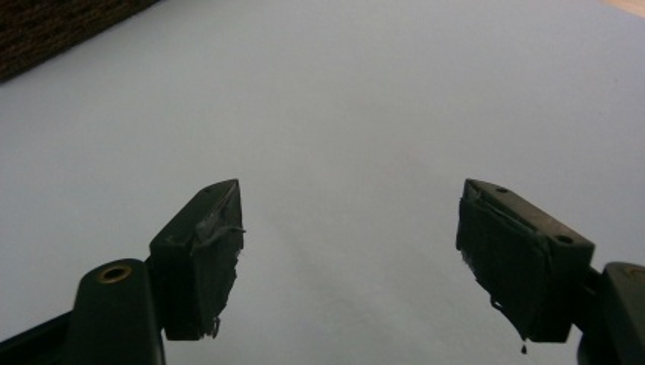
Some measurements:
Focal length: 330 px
**Question:** depth check: the surface at (282, 186) vs the surface at (598, 76), which is farther
(a) the surface at (282, 186) (b) the surface at (598, 76)
**Answer:** b

**Question:** From the camera's point of view, is the surface at (352, 32) more than 10 centimetres away?
(a) No (b) Yes
**Answer:** b

**Question:** Looking at this photo, would you say the surface at (44, 311) is nearer to the camera than the surface at (356, 40)?
(a) No (b) Yes
**Answer:** b

**Question:** Which one is more distant from the lens: the surface at (268, 75) or the surface at (425, 291)?
(a) the surface at (268, 75) (b) the surface at (425, 291)
**Answer:** a

**Question:** dist the surface at (425, 291) to the surface at (356, 40)?
(a) 41.4 centimetres (b) 29.0 centimetres (c) 20.2 centimetres (d) 59.3 centimetres
**Answer:** c

